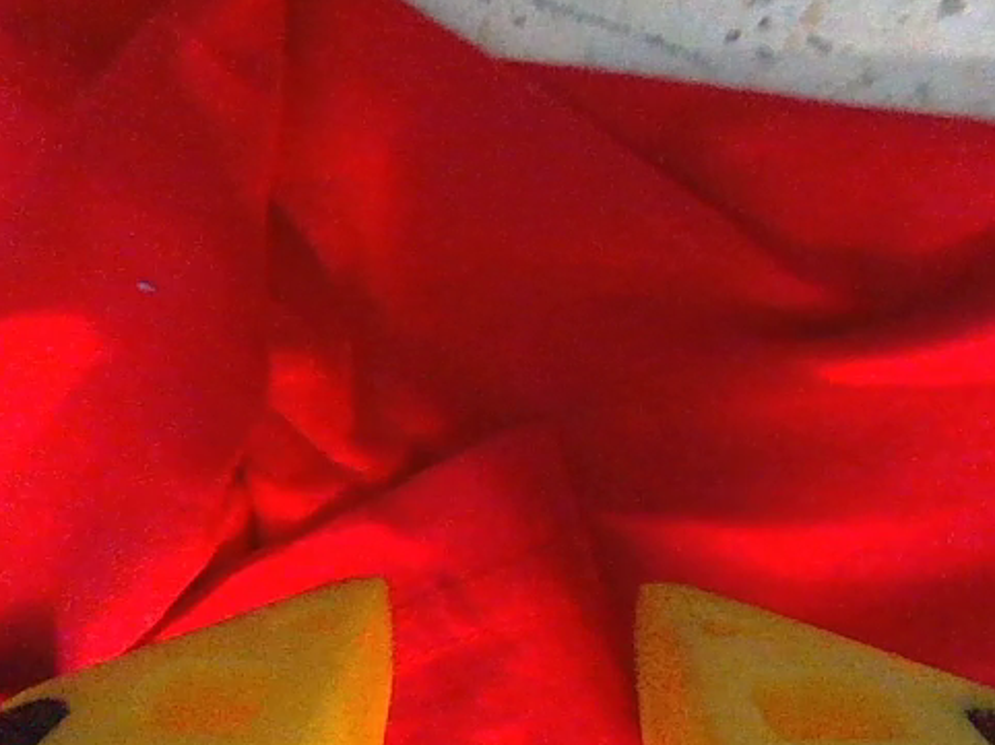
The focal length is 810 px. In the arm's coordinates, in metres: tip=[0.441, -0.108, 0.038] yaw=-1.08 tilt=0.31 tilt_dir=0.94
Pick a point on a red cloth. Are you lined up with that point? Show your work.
Red cloth: pixel (254, 294)
Going straight down, the gripper lands at: (526, 562)
Offset right in the image ≈ -0.036 m
Offset up in the image ≈ 0.036 m
Image right, in the arm's axes = (cos(yaw), sin(yaw)) = (cos(-1.08), sin(-1.08)) = (0.471, -0.882)
Image up, in the arm's axes = (-sin(yaw), cos(yaw)) = (0.882, 0.471)
Move = offset right × image right + offset up × image up = -0.036 × (0.471, -0.882) + 0.036 × (0.882, 0.471) = (0.015, 0.049) m
New position = tip + move = (0.441, -0.108) + (0.015, 0.049) = (0.456, -0.059) m
Length of the move = √(0.015² + 0.049²) = 0.051 m
Lined up (within 0.02 m)? 0.051 ≥ 0.02, so no
